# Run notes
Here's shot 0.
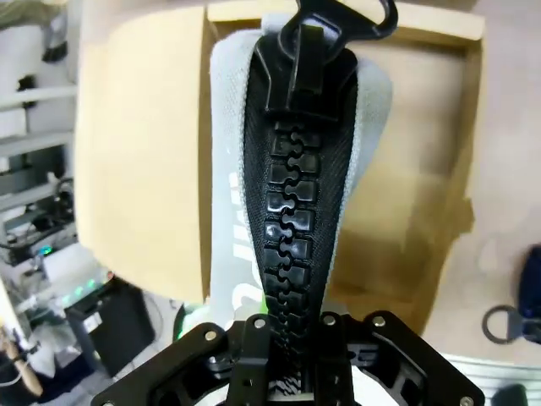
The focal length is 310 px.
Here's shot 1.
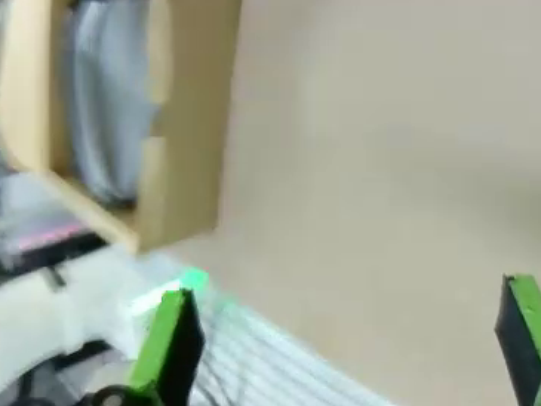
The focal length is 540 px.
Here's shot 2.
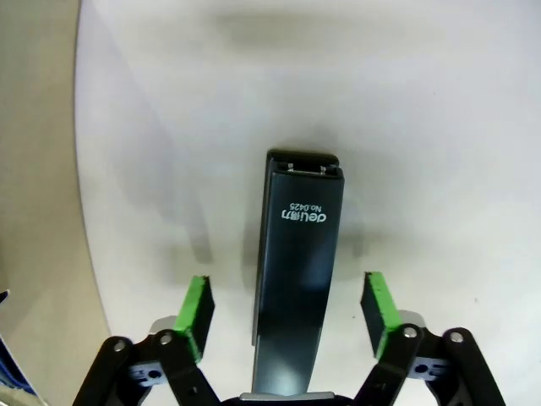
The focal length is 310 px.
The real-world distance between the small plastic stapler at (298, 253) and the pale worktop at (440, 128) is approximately 91 mm.
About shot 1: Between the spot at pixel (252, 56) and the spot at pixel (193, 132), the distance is 77 mm.
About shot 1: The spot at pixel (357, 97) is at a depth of 360 mm.
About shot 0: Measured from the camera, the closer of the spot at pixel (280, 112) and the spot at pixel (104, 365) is the spot at pixel (280, 112).
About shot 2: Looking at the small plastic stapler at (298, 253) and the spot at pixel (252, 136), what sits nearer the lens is the small plastic stapler at (298, 253).
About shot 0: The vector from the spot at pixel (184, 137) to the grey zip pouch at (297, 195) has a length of 158 mm.
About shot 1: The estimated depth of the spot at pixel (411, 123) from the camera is 337 mm.
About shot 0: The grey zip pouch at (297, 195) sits 85 mm from the camera.
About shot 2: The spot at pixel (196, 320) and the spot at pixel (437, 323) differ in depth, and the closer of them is the spot at pixel (196, 320).
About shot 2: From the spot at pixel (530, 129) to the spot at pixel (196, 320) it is 197 mm.
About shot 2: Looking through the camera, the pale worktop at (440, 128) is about 129 mm away.
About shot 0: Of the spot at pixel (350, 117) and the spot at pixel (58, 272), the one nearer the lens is the spot at pixel (350, 117).
